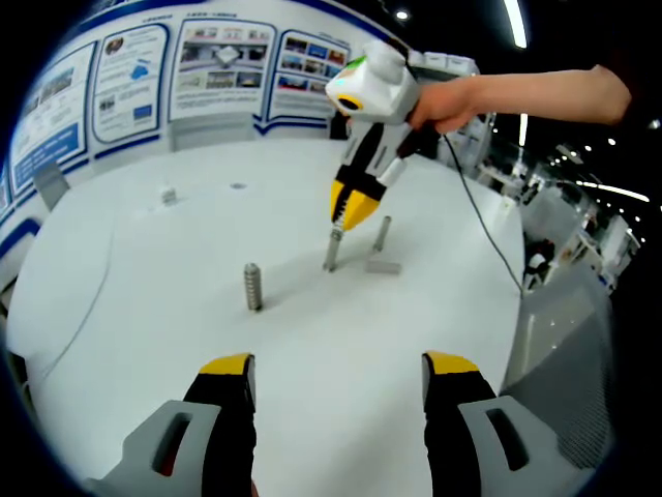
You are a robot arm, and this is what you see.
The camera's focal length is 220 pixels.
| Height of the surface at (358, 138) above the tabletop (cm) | 16.4 |
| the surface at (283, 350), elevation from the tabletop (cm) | 0.0 |
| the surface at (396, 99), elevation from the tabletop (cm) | 21.7 |
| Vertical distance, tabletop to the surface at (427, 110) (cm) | 22.0 |
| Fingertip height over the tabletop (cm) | 7.7 |
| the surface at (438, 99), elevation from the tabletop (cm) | 23.6 |
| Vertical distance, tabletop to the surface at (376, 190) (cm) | 12.1 |
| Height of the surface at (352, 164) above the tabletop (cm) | 13.5 |
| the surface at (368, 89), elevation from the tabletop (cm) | 21.9 |
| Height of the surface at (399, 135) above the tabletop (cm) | 18.2 |
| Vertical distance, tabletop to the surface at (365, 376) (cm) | 0.0 |
